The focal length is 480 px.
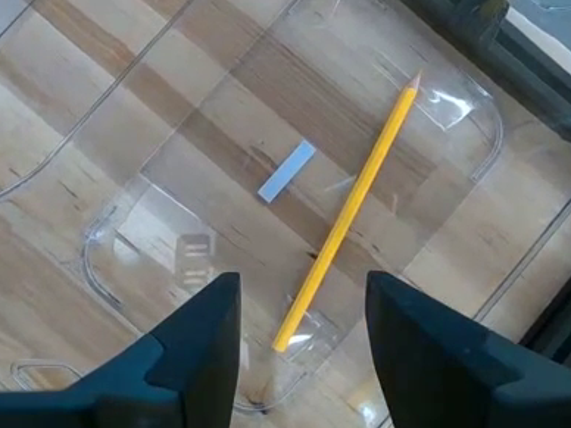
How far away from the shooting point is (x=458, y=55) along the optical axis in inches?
11.10

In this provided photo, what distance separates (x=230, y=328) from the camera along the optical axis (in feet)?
0.276

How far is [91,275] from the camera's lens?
0.266 meters

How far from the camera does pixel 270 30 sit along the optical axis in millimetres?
274

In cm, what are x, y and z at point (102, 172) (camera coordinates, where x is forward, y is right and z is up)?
(26.7, -10.4, 2.3)

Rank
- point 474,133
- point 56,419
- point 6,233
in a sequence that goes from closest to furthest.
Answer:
point 56,419 < point 6,233 < point 474,133

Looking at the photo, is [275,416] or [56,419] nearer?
[56,419]

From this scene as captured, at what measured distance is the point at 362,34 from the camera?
27.8 cm

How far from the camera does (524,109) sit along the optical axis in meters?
0.285

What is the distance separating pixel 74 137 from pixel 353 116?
160 millimetres

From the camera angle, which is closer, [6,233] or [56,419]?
[56,419]

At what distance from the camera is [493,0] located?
0.259 metres

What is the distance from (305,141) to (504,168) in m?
0.117

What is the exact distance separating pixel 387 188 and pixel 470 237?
2.20 inches

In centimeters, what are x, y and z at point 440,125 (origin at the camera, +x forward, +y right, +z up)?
(28.1, 9.0, 5.1)

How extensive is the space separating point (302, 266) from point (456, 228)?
0.303ft

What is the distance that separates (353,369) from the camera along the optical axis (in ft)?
0.907

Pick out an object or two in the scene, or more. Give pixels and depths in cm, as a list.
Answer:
- pencil (350, 209): 27.3 cm
